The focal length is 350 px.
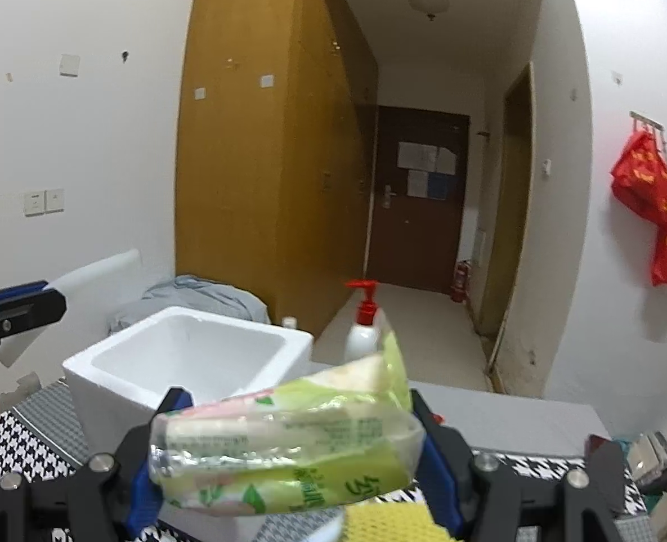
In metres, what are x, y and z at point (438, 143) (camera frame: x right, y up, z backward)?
(1.188, 1.424, -3.534)

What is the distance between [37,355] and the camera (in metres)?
0.89

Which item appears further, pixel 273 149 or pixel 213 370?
pixel 273 149

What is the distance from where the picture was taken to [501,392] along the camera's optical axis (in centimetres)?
173.9

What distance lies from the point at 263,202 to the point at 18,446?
1.34m

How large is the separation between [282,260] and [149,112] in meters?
0.96

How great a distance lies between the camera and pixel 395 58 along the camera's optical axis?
325.7cm

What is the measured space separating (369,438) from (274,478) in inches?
1.06

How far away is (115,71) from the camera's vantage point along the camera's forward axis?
1037mm

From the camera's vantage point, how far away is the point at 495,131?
9.045 ft

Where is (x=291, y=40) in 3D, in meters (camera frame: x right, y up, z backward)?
(-0.154, 1.044, -1.295)

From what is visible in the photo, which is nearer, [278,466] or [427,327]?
[278,466]

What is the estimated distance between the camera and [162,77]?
1.31 m

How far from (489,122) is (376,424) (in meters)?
3.65

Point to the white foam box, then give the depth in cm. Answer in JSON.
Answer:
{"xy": [191, 365], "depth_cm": 36.8}

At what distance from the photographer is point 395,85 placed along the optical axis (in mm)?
3507

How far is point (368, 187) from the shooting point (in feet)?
12.11

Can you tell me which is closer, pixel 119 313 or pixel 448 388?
pixel 448 388

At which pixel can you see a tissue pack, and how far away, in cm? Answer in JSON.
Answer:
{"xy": [287, 447], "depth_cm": 7.9}
